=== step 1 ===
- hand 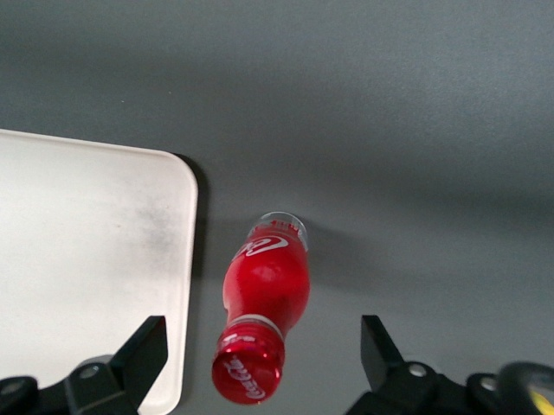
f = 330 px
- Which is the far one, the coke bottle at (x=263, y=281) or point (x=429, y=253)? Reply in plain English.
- Point (x=429, y=253) is more distant.
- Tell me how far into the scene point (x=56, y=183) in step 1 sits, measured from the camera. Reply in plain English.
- Somewhere near 30.3 cm.
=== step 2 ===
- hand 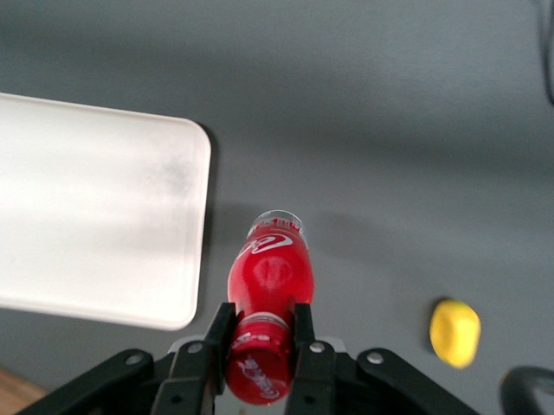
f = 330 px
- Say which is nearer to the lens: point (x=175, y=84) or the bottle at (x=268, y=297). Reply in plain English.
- The bottle at (x=268, y=297) is closest.
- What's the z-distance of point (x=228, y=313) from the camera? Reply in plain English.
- About 14.2 cm from the camera.
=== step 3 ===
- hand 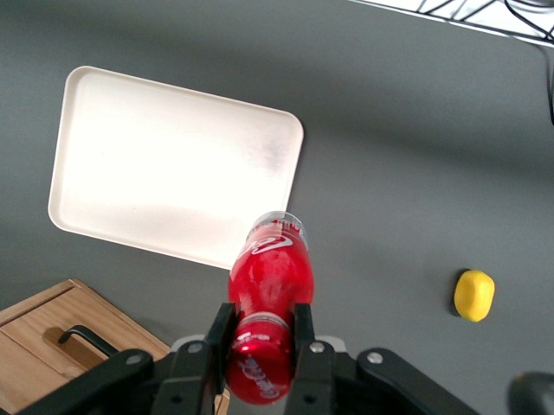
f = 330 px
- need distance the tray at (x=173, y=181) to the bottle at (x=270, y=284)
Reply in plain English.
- approx 42.7 cm
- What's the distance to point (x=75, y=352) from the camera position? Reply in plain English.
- It's 44.4 cm away.
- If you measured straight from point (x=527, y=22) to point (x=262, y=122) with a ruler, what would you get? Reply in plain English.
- Around 43.1 cm.
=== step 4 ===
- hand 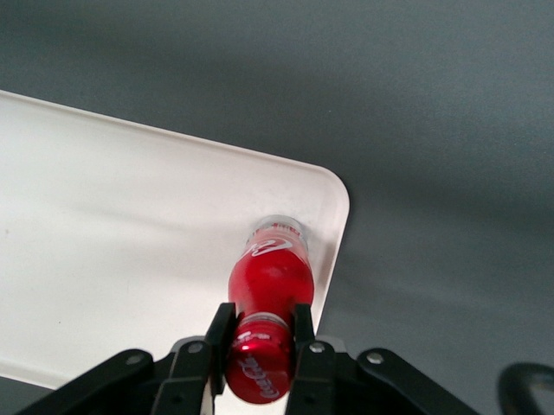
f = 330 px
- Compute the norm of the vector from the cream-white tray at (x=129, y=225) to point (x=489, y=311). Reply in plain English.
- My estimate is 34.5 cm.
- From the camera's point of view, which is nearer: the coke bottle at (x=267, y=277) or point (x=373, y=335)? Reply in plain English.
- The coke bottle at (x=267, y=277) is closest.
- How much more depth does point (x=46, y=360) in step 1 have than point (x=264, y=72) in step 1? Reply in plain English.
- It's 5.5 cm farther away.
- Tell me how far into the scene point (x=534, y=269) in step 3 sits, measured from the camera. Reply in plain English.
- About 54.9 cm.
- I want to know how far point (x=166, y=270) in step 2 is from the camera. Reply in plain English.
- Looks like 42.6 cm.
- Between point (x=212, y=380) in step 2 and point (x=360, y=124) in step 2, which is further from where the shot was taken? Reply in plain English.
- Point (x=360, y=124) in step 2 is farther.
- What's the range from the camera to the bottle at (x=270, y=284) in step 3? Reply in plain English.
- It's roughly 16.1 cm from the lens.
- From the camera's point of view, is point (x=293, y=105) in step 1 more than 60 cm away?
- No
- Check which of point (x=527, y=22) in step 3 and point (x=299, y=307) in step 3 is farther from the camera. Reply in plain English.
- Point (x=527, y=22) in step 3 sits farther back.
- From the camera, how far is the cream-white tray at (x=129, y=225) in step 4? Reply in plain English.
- Depth: 31.2 cm.
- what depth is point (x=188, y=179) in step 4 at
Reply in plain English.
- Estimated at 30.5 cm.
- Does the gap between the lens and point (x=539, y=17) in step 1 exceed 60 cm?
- No
